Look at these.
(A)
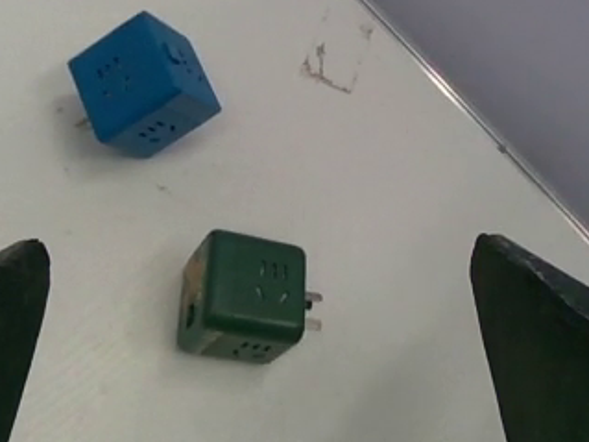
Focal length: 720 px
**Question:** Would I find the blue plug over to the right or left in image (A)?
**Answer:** left

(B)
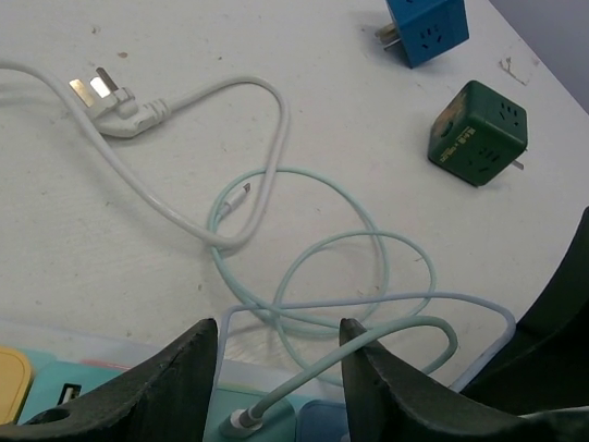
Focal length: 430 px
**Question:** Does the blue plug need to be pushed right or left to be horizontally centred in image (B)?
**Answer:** left

